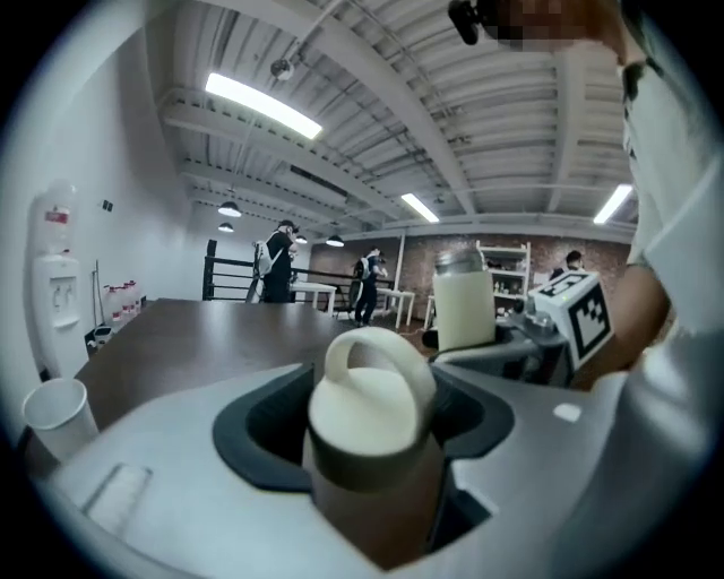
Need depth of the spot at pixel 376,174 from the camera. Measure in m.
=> 2.924m
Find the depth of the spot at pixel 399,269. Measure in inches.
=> 185.2in
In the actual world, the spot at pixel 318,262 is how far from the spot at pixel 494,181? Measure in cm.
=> 523.4cm
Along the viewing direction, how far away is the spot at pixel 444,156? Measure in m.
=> 1.797m
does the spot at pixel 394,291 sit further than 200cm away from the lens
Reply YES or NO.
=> YES
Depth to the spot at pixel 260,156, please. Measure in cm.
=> 245.2cm
